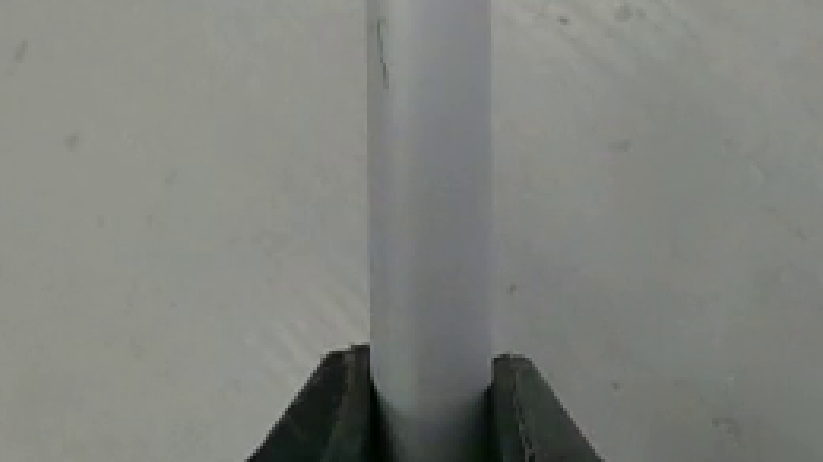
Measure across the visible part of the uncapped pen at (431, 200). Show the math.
Real size ≈ 1.2 cm
Edge pixels: (370, 201), (490, 200)
Size in pixels = √((490 - 370)² + (201 - 200)²) = 120 px
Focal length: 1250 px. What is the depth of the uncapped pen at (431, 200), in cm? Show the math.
Distance = focal length × real size / size in pixels = 1250 × 1.2 / 120 = 12.5 cm
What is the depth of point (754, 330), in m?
0.205
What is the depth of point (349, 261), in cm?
22.9
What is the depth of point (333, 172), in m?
0.233
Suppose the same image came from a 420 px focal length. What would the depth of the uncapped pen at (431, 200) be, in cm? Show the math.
Distance = focal length × real size / size in pixels = 420 × 1.2 / 120 = 4.2 cm
